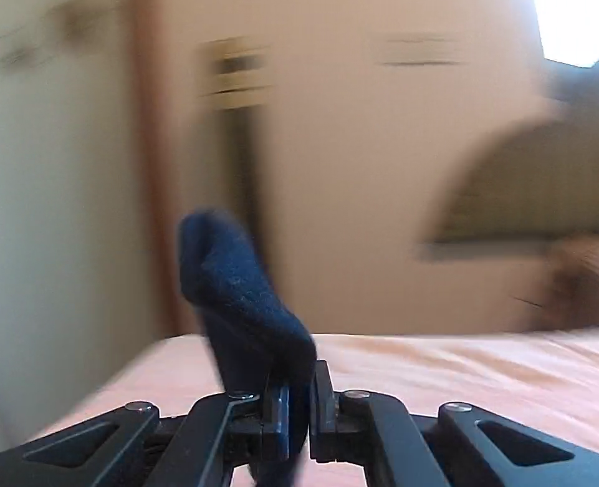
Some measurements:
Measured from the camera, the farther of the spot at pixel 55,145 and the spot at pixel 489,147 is the spot at pixel 489,147.
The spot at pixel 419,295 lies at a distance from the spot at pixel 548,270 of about 15.0 inches.
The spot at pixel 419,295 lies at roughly 50.5 inches from the camera.
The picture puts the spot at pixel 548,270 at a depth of 45.9 inches.
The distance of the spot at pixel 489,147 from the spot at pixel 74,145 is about 41.4 inches.
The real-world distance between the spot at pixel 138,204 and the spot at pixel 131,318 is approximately 12.6 inches.
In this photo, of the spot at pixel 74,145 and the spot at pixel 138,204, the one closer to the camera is the spot at pixel 74,145.
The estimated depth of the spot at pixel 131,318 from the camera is 47.0 inches.
